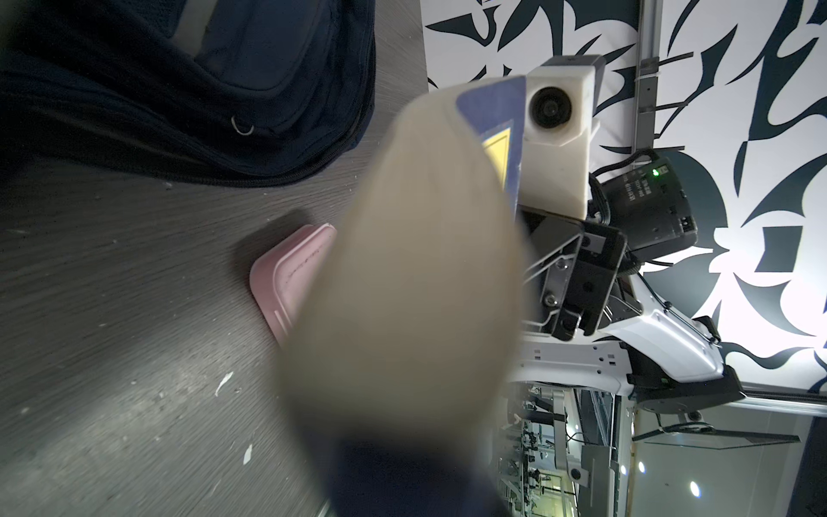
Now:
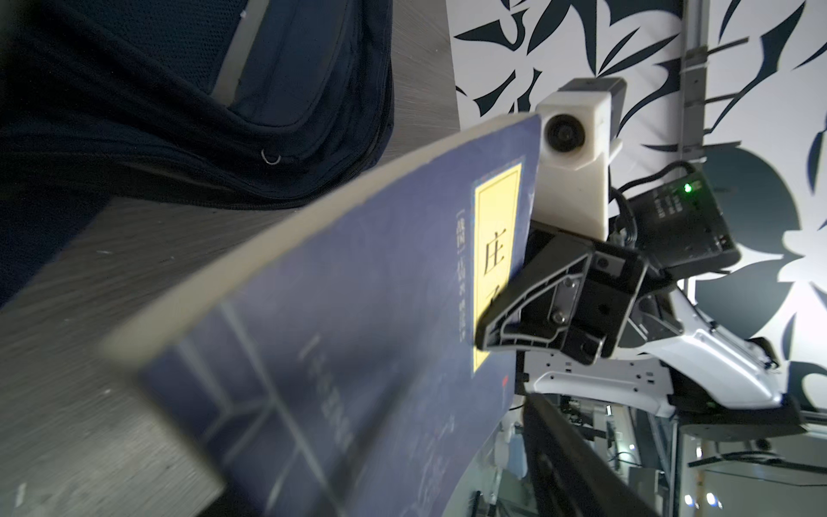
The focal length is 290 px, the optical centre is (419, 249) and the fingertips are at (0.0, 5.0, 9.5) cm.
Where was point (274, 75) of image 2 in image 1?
[248, 29]
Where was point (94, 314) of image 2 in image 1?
[4, 311]
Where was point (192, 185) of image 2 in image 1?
[147, 151]
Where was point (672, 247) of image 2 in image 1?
[640, 230]
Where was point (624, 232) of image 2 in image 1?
[599, 215]
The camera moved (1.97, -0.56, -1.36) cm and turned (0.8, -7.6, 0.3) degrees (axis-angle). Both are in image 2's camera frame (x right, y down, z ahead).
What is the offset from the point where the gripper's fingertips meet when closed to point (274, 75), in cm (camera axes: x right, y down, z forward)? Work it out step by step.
Same point in image 1: (248, 29)
Lens distortion: small
With the camera's turn undone = (248, 29) rotated by (-0.8, 7.6, -0.3) degrees = (297, 50)
Shift in y = 50 - 75 = -25 px
Pixels from centre = 50 - 249 = -199 px
Depth = (focal length * move down - pixels from centre * move ahead) / shift = (290 * (-0.56) - (-199) * (-1.36)) / (-25) = (-162.4 - 270.64) / (-25) = -433.04 / (-25) = 17.3 cm
Right of the camera: about -8.7 cm
Down from the camera: about -9.8 cm
From the fingertips = (right, down, depth) - fingertips = (-8.7, -9.8, 17.3) - (0.0, 5.0, 9.5) = (-8.7, -14.8, 7.8) cm
Between the fingers? no
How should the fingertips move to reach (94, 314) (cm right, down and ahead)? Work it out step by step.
Same point in image 1: (4, 311)
Lens distortion: small
With the camera's turn undone = (4, 311) rotated by (-0.8, 7.6, -0.3) degrees = (102, 307)
Shift in x = 102 - 94 = 8 px, too small to triangulate
Depth by eye: about 15.0 cm
Right of the camera: about -16.9 cm
Down from the camera: about 3.1 cm
From the fingertips = (right, down, depth) - fingertips = (-16.9, 3.1, 15.0) - (0.0, 5.0, 9.5) = (-16.9, -1.9, 5.5) cm
Between the fingers? no
